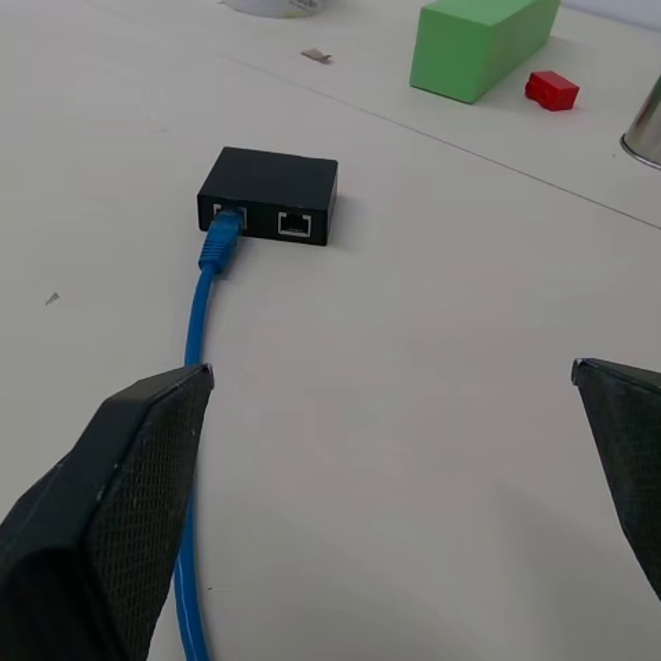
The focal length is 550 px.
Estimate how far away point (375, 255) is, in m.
0.235
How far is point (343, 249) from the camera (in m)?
0.235
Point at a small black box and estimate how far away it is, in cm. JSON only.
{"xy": [284, 193], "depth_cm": 22.8}
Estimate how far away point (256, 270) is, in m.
0.220
